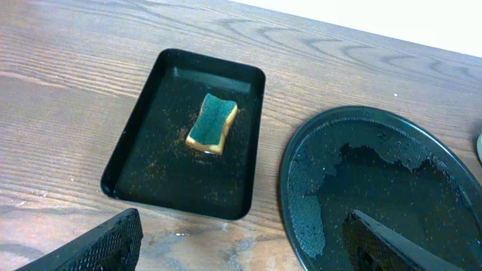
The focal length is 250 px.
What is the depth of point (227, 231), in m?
0.32
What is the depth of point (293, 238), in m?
0.33
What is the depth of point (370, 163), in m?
0.41
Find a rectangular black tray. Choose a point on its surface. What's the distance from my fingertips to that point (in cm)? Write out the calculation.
Where the fingertips would meet: at (240, 222), depth ~ 9.5 cm
Rectangular black tray: at (158, 173), depth ~ 34.2 cm
Forward = object depth - fingertip depth = 34.2 - 9.5 = 24.7 cm
Right of the fingertips ~ -11.8 cm
Down from the fingertips ~ 1.9 cm
Distance = sqrt(forward**2 + right**2 + down**2) = sqrt(24.7**2 + (-11.8)**2 + 1.9**2) = 27.4 cm
